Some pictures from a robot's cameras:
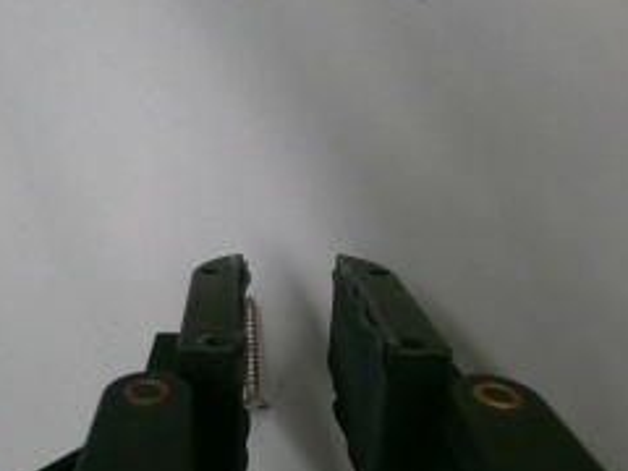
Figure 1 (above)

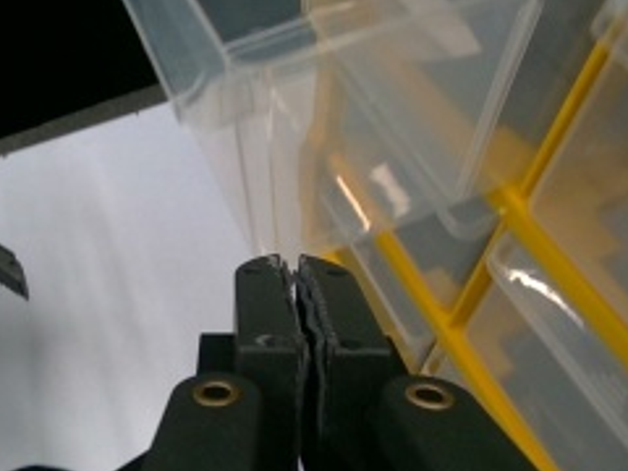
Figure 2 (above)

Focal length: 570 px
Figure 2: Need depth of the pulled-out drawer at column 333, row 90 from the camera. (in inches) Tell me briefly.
Roughly 4.8in.
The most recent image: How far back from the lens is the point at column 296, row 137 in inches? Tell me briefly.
5.1in or so.
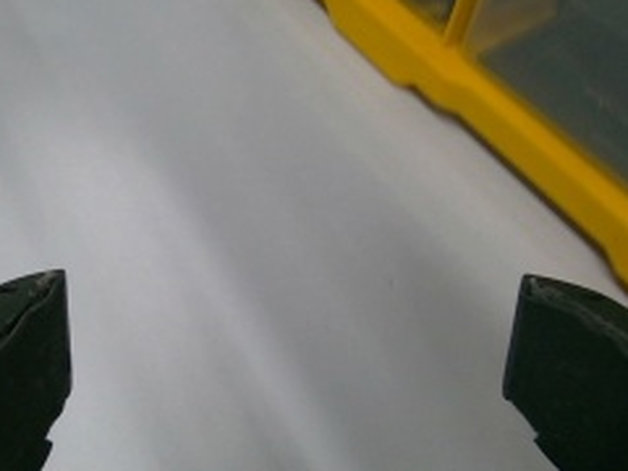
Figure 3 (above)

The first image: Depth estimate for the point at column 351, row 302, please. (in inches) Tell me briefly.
It's about 3.4in away.
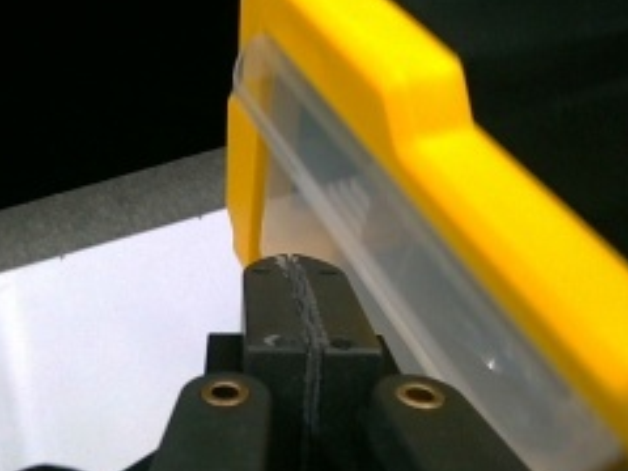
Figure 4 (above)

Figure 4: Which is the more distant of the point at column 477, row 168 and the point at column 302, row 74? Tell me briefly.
The more distant is the point at column 302, row 74.
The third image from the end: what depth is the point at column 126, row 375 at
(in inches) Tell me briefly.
Roughly 14.8in.
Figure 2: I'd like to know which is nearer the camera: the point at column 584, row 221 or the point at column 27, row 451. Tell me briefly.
Going with the point at column 584, row 221.
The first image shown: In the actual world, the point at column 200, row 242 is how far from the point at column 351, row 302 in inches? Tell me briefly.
It's about 2.1in.
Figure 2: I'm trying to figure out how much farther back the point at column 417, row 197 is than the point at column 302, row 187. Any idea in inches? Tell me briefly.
1.2in.
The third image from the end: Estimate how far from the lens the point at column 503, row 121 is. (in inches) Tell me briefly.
The depth is 6.4in.
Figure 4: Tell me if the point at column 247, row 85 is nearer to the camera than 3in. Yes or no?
No.
